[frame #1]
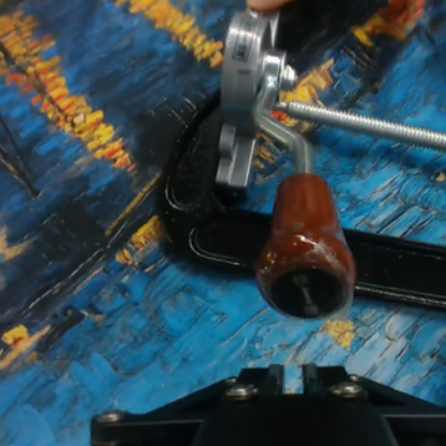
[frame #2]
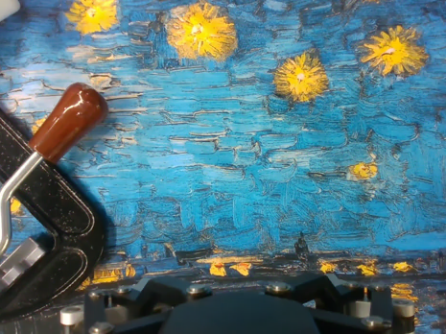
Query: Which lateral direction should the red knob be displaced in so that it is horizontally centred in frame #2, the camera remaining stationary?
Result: right
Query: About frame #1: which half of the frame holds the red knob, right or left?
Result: right
